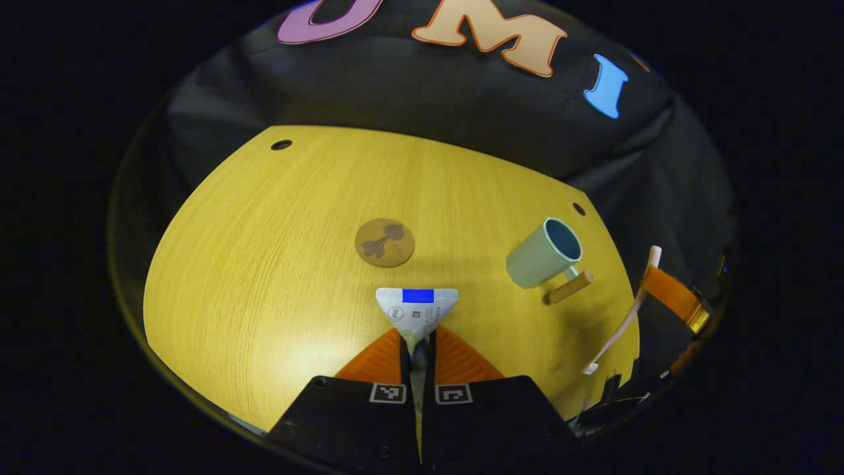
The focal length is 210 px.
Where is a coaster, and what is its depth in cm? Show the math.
Pixel: (385, 245)
Edges: (355, 243), (414, 243)
Size in pixels = 414 - 355 = 59 px
Actual size: about 7.8 cm
Depth = focal length * actual size / size in pixels = 210 * 7.8 / 59 = 27.8 cm
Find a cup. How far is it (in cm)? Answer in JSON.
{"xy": [546, 254], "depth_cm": 21.8}
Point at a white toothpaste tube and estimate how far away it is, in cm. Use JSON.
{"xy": [414, 307], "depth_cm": 12.4}
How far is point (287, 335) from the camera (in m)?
0.17
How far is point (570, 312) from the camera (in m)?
0.27
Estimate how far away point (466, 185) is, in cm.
39.2
